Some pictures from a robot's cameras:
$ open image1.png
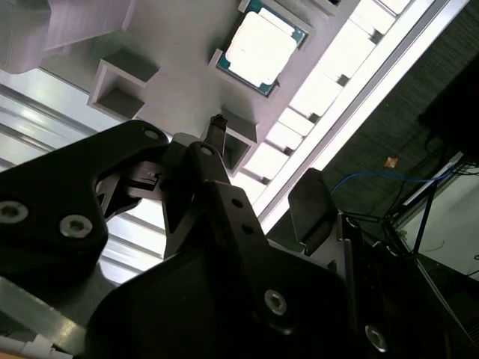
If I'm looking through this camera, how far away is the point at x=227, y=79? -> 23.3 cm
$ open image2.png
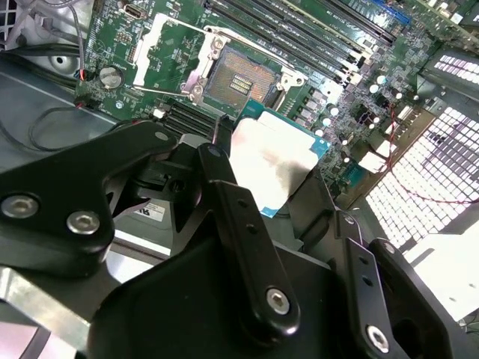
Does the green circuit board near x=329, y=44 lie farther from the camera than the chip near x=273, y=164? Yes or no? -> Yes
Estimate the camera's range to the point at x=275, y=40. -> 25.8 cm
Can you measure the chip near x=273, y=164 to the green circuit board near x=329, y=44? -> 17.3 cm
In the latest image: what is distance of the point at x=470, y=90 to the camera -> 21.4 cm
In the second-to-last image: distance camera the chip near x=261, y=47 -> 21.7 cm
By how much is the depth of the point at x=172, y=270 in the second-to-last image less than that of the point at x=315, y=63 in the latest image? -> 20.0 cm
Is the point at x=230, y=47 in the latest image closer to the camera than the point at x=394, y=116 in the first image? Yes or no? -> Yes
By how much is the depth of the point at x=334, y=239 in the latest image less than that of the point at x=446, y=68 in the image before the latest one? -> 89.8 cm
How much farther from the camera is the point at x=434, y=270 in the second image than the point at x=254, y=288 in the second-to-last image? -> 15.6 cm
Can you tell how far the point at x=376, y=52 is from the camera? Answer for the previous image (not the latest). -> 23.6 cm
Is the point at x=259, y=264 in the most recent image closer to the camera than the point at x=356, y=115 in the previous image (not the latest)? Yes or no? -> Yes
